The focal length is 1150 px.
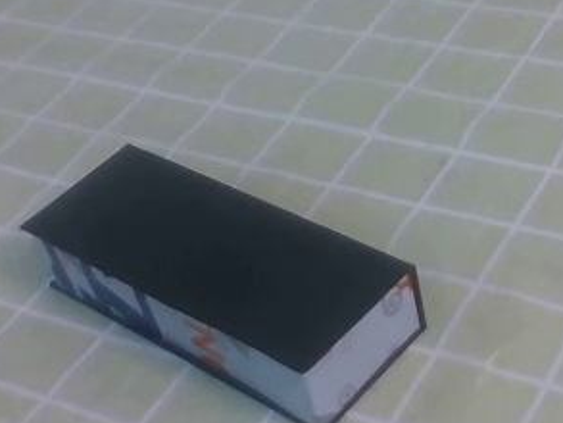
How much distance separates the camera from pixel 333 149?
57.1 centimetres

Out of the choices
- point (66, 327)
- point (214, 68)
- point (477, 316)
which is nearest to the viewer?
point (477, 316)

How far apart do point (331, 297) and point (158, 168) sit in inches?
4.91

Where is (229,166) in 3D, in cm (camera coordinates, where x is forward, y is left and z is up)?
(57.9, 2.6, 2.2)

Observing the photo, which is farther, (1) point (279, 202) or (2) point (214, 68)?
(2) point (214, 68)

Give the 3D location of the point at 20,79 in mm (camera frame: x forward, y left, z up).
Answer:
(684, 148, 74)

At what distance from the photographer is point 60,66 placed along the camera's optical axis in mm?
687

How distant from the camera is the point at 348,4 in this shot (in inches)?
26.34

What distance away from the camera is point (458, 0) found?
2.125ft

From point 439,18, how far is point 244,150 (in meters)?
0.14

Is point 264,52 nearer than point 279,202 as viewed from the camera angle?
No

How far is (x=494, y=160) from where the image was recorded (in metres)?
0.54

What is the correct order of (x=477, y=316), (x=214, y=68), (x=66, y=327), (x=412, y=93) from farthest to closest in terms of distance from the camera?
(x=214, y=68), (x=412, y=93), (x=66, y=327), (x=477, y=316)

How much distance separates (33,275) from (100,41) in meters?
0.20

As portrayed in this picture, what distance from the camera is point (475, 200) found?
0.52 meters

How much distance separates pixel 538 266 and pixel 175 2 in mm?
326

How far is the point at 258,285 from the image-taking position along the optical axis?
455 mm

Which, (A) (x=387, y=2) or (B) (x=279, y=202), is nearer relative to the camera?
(B) (x=279, y=202)

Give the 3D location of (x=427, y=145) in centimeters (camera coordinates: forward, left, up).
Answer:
(55.7, -7.0, 3.2)

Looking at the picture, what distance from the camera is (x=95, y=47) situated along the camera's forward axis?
69.4cm

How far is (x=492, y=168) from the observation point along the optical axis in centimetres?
53.3

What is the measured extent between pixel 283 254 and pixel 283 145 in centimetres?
12.8

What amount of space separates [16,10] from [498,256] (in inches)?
15.40
